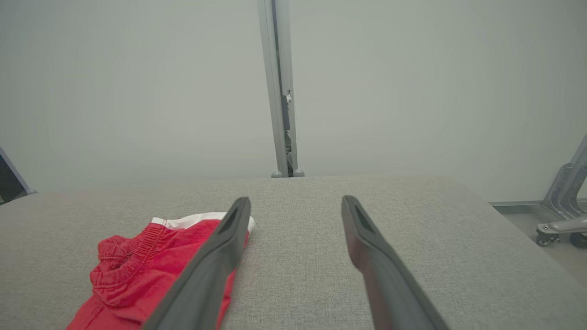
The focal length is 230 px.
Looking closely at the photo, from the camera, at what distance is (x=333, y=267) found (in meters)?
0.27

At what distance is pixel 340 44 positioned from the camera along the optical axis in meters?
0.60

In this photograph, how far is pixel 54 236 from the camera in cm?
35.2

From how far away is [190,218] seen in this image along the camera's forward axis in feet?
1.02

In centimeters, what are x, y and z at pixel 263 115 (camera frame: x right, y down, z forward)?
(-9.3, -21.3, 70.6)

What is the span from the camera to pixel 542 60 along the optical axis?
23.23 inches

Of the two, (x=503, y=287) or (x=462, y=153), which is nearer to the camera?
(x=503, y=287)

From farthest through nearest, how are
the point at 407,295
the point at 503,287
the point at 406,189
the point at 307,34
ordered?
the point at 307,34 > the point at 406,189 > the point at 503,287 > the point at 407,295

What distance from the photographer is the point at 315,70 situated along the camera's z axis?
2.101 feet

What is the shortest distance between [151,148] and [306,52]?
590mm

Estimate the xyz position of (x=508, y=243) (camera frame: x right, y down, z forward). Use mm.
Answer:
(294, 81, 297)

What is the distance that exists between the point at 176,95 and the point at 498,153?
1.05 metres

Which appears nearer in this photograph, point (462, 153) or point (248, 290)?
point (248, 290)

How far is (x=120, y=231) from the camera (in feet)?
1.15

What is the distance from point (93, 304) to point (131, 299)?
0.190ft

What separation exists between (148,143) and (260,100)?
409mm

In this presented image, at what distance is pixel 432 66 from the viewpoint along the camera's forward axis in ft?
2.03

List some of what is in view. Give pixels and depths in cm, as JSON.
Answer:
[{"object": "shorts", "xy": [137, 271], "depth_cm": 24.3}]
